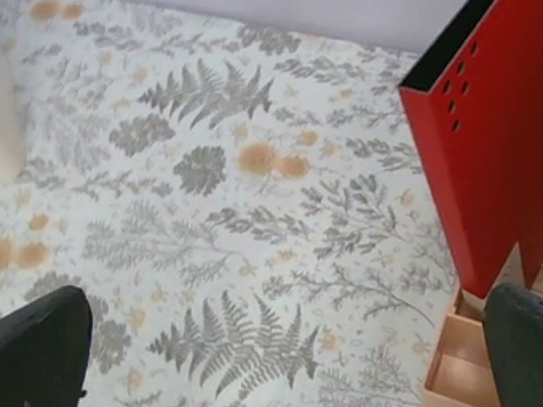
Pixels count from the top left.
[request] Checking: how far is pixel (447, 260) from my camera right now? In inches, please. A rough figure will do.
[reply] 25 inches.
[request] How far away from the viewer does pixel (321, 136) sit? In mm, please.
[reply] 730 millimeters.
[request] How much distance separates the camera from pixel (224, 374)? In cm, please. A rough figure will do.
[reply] 61 centimeters.
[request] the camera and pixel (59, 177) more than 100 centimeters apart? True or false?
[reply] False.
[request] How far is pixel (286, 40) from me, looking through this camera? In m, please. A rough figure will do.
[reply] 0.81 meters.
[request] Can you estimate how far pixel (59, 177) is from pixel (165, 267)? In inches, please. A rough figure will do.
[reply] 7 inches.
